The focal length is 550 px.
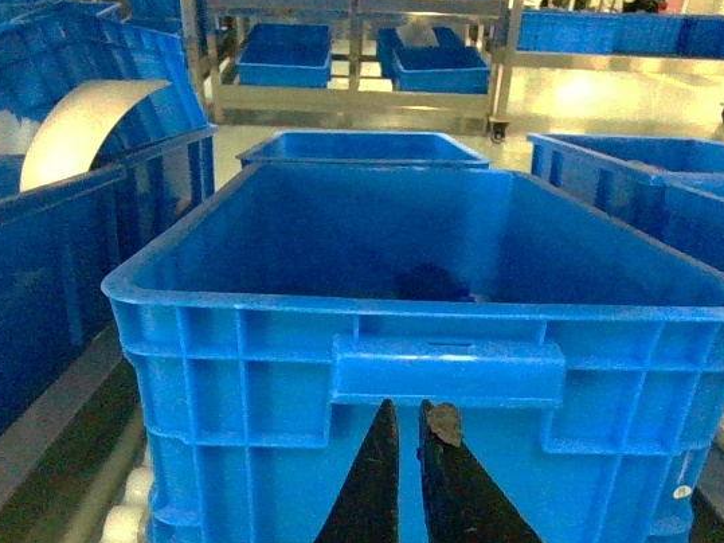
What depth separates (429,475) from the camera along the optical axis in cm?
8.3

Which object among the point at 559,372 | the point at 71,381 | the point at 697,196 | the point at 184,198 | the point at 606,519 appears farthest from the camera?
the point at 184,198

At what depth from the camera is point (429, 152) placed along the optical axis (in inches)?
40.76

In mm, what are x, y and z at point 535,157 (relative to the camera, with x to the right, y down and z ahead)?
(327, -214, 1033)

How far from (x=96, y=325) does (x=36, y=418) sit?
17.5cm

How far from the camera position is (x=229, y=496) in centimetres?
28.0

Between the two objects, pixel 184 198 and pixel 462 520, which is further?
pixel 184 198

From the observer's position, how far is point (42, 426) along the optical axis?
0.382m

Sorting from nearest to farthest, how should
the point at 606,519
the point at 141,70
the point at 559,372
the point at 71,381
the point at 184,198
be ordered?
1. the point at 559,372
2. the point at 606,519
3. the point at 71,381
4. the point at 141,70
5. the point at 184,198

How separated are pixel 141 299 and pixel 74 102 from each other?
18.10 inches

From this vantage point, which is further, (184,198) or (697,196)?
(184,198)

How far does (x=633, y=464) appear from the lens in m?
0.271

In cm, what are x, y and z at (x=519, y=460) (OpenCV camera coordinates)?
(8.0, 9.7, 27.1)

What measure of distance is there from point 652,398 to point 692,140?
1.009 metres

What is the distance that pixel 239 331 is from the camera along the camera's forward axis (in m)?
0.237

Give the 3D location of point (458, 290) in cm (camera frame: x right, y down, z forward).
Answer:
(10.5, 2.2, 58.7)

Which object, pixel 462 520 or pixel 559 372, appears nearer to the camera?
pixel 462 520

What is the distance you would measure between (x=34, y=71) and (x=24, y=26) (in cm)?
4.7

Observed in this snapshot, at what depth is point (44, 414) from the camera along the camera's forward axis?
0.396 m

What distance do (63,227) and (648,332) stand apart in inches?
18.68

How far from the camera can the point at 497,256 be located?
2.134 feet

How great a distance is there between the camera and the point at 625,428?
259 millimetres

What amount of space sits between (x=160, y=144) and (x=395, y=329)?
2.034 ft
